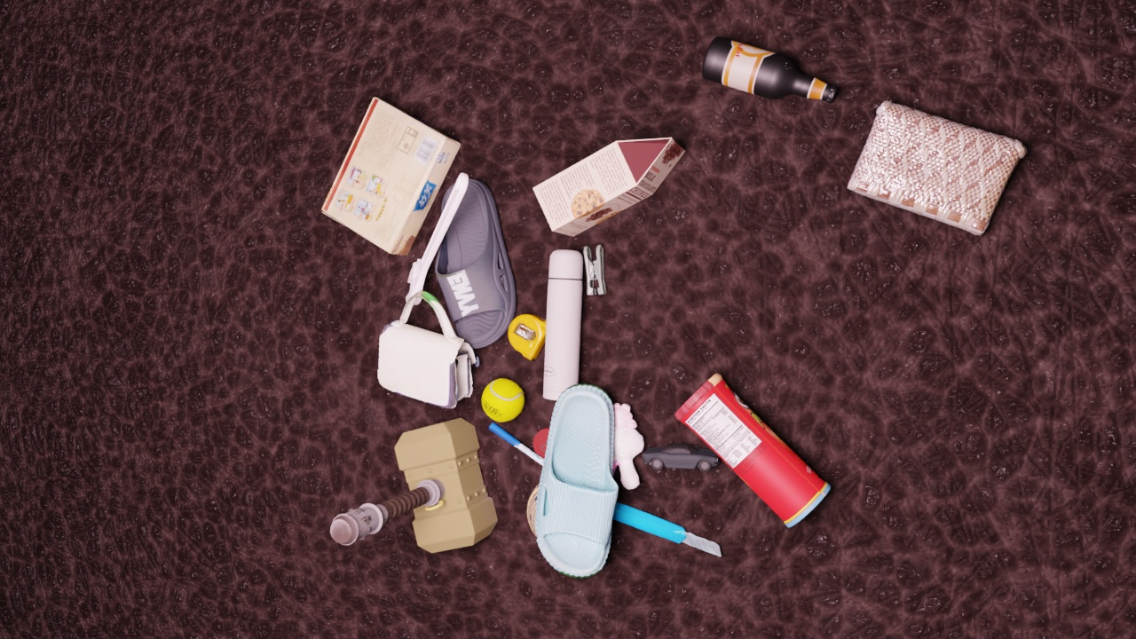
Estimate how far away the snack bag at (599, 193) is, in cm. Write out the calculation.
Edges: (544, 217), (678, 144)
True size parallel to the image plane ≈ 21.9 cm
Apparent size = sqrt((678 - 544)^2 + (217 - 144)^2) = 153 px
Focal length ≈ 810 px
Depth = focal length * true size / apparent size = 810 * 21.9 / 153 = 115.9 cm
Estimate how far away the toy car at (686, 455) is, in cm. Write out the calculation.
Edges: (642, 457), (718, 457)
True size parallel to the image plane ≈ 11.0 cm
Apparent size = 718 - 642 = 76 px
Depth = focal length * true size / apparent size = 810 * 11.0 / 76 = 117.2 cm
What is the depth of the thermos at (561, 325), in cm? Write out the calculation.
Edges: (566, 249), (558, 398)
True size parallel to the image plane ≈ 22.4 cm
Apparent size = sqrt((566 - 558)^2 + (398 - 249)^2) = 149 px
Depth = focal length * true size / apparent size = 810 * 22.4 / 149 = 121.8 cm
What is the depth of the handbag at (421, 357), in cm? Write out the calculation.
Edges: (427, 292), (427, 403)
True size parallel to the image plane ≈ 17.4 cm
Apparent size = 403 - 292 = 111 px
Depth = focal length * true size / apparent size = 810 * 17.4 / 111 = 127.0 cm
